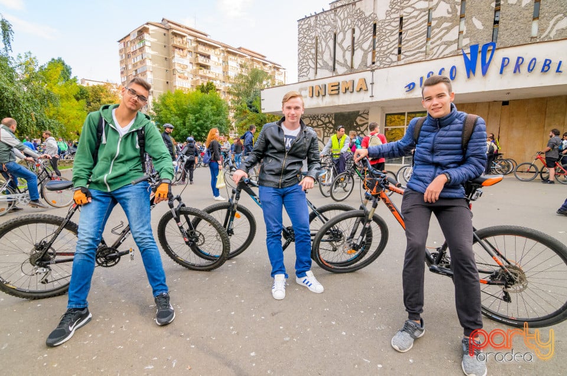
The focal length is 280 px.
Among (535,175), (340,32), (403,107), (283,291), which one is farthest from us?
(340,32)

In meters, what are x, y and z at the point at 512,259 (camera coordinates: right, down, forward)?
(1.96, 0.61, 2.41)

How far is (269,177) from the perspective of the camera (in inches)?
114

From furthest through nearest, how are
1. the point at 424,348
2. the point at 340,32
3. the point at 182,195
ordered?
the point at 340,32
the point at 182,195
the point at 424,348

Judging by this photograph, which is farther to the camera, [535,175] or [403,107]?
[403,107]

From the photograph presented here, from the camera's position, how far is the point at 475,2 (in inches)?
603

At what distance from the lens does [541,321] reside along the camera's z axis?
7.21 ft

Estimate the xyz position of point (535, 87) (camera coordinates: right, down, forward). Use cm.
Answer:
(1013, -403, 1132)

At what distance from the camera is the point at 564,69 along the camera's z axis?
10.5 m

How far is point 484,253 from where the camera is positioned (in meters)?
2.33

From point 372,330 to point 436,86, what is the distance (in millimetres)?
1955

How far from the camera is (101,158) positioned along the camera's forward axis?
8.04 feet

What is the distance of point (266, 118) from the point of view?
34.6m

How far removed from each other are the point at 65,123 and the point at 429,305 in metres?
31.0

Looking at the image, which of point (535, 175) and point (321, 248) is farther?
point (535, 175)

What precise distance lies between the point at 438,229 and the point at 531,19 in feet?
53.7

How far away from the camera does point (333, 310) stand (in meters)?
2.56

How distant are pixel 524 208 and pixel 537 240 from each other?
221 inches

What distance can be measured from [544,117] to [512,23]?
17.2 feet

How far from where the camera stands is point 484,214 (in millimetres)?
5953

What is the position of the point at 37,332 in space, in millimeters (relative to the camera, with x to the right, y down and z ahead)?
(-1970, 1156, 2254)

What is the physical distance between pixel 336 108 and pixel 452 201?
16.0 meters

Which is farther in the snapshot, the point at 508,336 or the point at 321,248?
the point at 321,248
